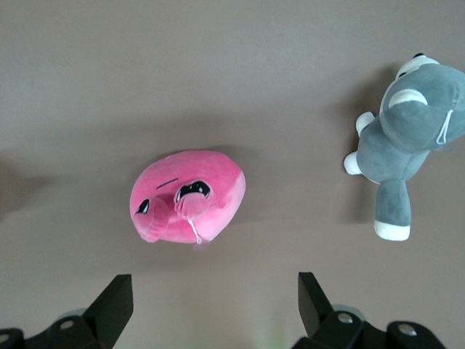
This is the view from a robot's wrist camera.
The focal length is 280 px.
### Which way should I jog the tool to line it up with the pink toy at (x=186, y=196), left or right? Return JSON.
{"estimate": "left"}

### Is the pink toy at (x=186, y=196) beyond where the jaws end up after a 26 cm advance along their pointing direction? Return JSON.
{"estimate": false}

